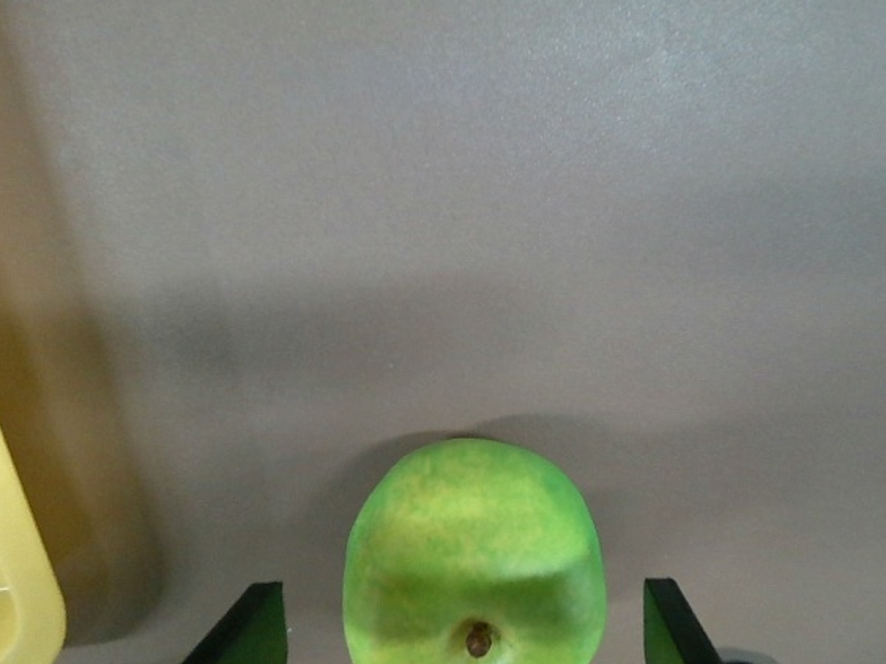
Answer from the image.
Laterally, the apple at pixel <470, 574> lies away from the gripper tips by two millimetres right.
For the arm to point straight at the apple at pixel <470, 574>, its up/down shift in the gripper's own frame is ten millimetres up.
